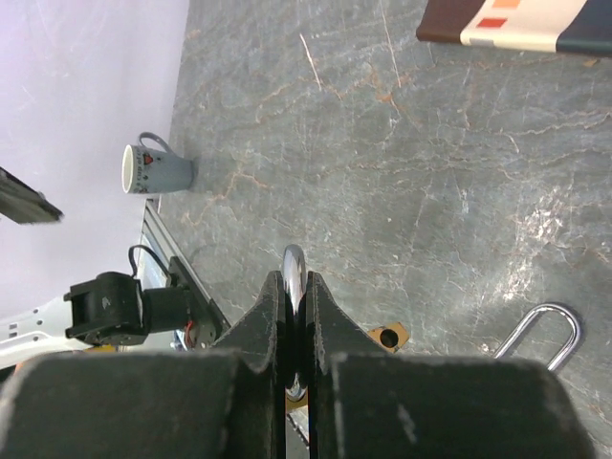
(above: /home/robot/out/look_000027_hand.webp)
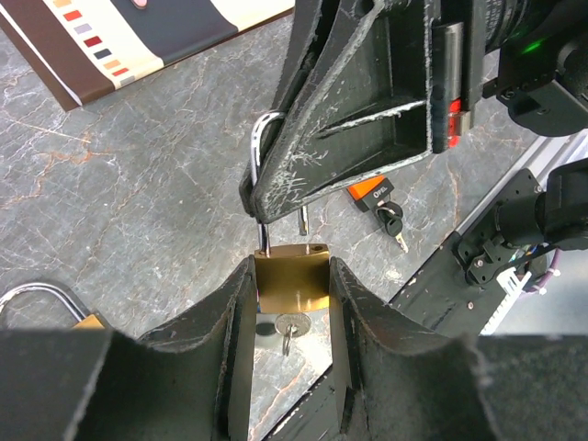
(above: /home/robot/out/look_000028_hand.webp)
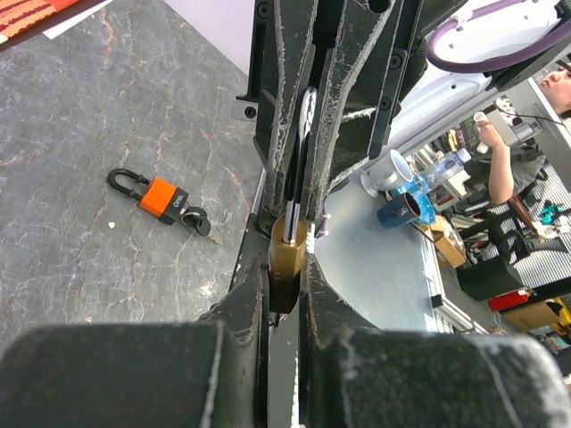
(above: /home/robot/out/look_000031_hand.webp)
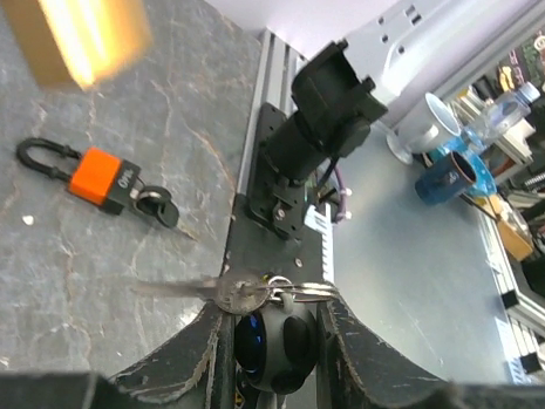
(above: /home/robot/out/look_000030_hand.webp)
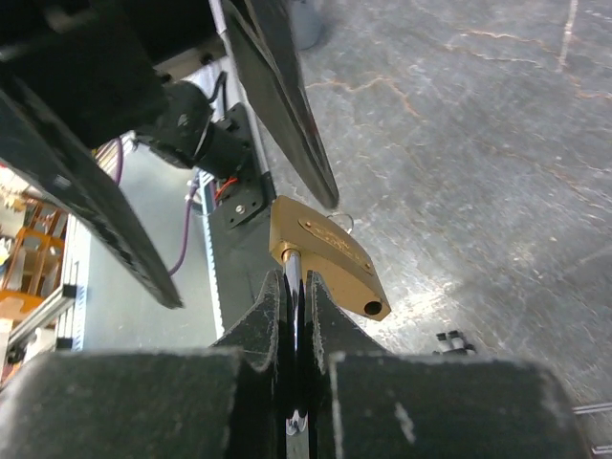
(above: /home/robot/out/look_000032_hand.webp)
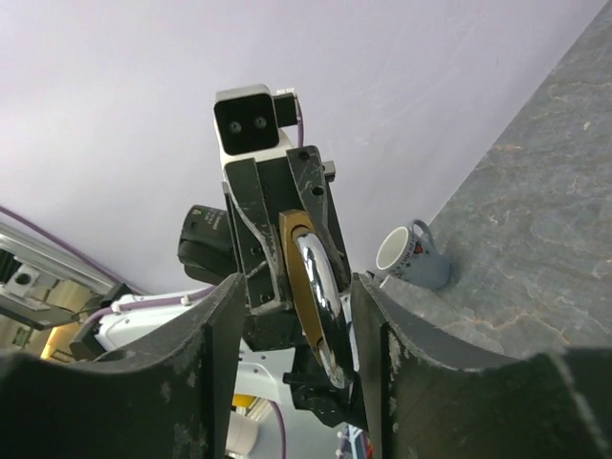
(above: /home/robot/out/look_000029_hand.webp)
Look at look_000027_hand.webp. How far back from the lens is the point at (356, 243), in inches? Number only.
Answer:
11.4
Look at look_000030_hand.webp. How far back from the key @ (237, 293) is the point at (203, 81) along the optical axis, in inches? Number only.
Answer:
16.5
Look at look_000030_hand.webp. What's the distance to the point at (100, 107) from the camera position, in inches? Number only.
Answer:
16.5
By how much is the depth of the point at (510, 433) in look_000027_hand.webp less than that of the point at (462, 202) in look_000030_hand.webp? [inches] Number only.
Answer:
32.7
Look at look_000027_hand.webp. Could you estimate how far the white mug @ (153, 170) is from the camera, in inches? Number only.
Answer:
20.5
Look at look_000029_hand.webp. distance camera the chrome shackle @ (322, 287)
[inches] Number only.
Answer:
5.4
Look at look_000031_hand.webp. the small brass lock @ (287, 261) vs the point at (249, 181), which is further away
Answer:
point at (249, 181)
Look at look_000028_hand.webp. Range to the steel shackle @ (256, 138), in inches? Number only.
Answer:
5.4
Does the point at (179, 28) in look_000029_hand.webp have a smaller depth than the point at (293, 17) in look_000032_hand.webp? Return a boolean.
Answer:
False
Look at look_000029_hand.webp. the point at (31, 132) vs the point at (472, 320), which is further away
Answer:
point at (31, 132)
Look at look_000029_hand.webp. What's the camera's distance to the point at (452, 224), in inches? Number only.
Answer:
22.8
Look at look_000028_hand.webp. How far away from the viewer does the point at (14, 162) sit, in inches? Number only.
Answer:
11.4
